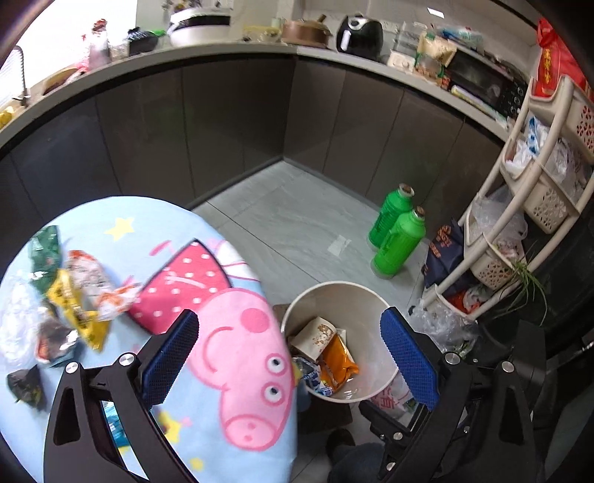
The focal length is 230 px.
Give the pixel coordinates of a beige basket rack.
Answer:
(527, 193)

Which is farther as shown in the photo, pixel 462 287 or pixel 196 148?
pixel 196 148

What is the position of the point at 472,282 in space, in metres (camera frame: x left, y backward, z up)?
(-0.678, -0.647, -0.121)

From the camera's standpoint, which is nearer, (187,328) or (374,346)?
(187,328)

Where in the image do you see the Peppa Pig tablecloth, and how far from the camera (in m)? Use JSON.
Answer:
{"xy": [230, 334], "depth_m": 0.201}

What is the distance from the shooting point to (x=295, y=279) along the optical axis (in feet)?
3.032

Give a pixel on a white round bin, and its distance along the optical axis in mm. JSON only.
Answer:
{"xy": [336, 297], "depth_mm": 398}

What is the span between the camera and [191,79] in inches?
24.80

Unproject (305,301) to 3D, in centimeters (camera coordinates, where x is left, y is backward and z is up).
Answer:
(-2.3, -36.7, -8.5)

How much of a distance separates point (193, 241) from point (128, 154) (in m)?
0.681

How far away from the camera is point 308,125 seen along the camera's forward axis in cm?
119.8

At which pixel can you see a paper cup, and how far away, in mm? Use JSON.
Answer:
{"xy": [316, 336], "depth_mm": 422}

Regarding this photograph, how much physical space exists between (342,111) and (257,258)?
86.3 centimetres

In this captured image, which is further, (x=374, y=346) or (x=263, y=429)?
(x=374, y=346)

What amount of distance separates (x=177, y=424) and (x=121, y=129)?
845 mm

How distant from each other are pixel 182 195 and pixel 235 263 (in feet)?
2.956

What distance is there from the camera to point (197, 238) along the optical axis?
270 mm

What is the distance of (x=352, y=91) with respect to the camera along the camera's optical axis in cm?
90.8

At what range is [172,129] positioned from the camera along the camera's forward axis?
2.362ft

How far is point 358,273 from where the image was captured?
980 millimetres

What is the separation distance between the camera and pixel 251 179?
1317mm
